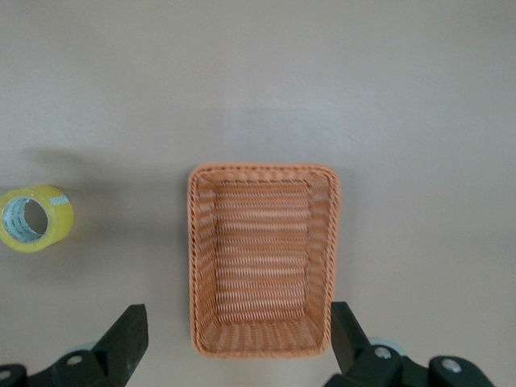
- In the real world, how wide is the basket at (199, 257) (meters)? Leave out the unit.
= 0.242
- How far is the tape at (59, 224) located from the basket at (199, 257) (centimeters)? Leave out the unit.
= 24.7
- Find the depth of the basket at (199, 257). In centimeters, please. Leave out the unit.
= 52.8
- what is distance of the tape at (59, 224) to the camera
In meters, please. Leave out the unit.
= 0.528
